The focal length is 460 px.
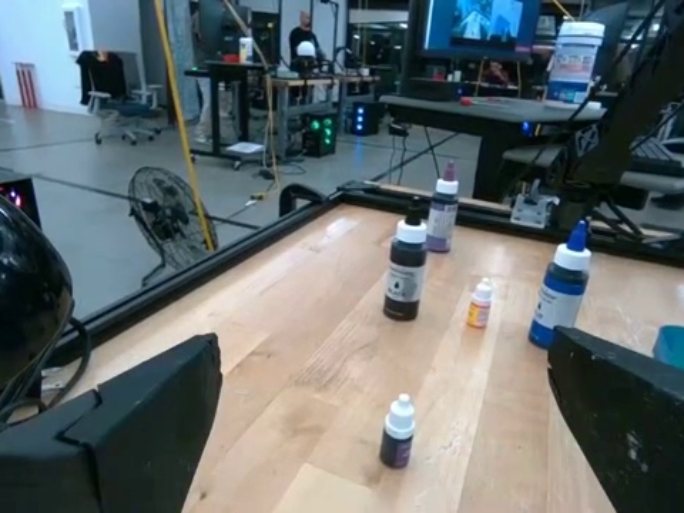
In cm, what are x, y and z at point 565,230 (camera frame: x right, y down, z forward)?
(33.6, -4.0, 69.6)

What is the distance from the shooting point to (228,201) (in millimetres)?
3069

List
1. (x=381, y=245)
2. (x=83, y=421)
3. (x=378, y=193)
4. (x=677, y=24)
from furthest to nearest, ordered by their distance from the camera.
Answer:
(x=378, y=193) → (x=381, y=245) → (x=677, y=24) → (x=83, y=421)

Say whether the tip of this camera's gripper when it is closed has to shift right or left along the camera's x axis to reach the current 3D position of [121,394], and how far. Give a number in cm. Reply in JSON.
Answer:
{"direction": "left", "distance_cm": 4.4}

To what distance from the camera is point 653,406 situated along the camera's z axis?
0.242 ft

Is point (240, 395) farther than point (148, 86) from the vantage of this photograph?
No

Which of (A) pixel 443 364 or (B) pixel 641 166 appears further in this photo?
(B) pixel 641 166

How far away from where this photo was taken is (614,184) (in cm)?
66.0

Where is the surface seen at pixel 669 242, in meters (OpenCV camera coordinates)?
(0.476, -0.020, 0.669)

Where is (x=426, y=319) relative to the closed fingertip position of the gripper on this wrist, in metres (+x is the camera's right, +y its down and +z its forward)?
(0.075, 0.043, 0.351)

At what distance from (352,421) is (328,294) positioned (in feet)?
0.624

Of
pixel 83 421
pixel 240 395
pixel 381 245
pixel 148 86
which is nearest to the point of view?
pixel 83 421

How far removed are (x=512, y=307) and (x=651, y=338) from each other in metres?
0.137

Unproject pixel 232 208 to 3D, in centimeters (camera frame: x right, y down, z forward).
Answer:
(-69.9, -30.5, 295.9)

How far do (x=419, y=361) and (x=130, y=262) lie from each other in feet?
6.837

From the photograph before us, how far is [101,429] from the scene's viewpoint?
6.2 centimetres

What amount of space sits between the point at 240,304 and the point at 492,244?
1.252ft

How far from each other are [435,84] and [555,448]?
1081 mm

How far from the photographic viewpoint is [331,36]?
165.47 inches

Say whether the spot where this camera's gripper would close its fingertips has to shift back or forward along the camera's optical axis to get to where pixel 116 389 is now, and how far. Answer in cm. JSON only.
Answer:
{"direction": "back", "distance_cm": 3.5}

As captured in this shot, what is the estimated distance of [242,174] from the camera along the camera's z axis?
3664 millimetres

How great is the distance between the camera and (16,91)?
192.67 inches

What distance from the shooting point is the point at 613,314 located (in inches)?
19.86

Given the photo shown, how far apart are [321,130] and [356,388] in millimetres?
3936

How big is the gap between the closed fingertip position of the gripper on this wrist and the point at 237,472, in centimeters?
20.1

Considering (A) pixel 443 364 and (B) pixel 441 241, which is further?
(B) pixel 441 241

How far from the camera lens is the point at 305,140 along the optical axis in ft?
13.517
